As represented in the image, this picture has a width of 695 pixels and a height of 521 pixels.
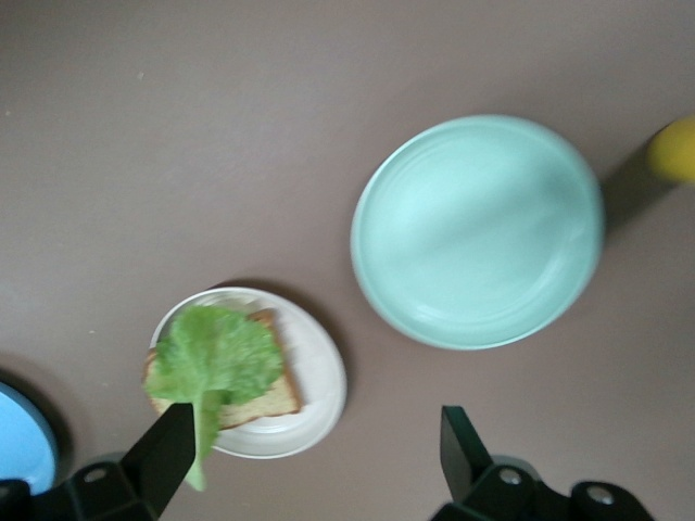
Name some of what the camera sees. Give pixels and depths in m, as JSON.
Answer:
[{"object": "yellow mustard bottle", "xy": [674, 147], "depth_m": 0.306}, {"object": "ruffled green lettuce leaf", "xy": [214, 353], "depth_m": 0.387}, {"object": "beige plate", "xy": [320, 383], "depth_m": 0.431}, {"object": "mint green plate", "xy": [478, 230], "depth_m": 0.363}]

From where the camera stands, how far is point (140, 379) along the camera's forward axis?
46.5cm

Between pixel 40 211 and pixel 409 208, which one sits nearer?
pixel 409 208

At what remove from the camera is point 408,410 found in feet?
1.44

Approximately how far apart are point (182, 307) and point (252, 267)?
0.08 meters

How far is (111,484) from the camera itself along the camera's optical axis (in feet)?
0.33

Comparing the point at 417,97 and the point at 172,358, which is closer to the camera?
the point at 417,97

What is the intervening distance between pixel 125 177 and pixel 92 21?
0.13 meters

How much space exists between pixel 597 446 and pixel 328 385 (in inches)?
11.12

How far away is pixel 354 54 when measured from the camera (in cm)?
33.5

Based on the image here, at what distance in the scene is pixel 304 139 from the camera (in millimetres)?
361

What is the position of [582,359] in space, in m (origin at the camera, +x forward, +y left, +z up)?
(0.397, -0.221, -0.093)

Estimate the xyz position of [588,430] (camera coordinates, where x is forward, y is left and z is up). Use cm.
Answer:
(42.1, -24.0, -17.0)

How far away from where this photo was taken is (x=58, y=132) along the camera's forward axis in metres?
0.38

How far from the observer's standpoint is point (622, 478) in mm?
434

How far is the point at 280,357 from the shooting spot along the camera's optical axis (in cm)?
40.8

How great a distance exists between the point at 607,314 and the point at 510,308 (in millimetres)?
90

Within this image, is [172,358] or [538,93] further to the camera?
[172,358]
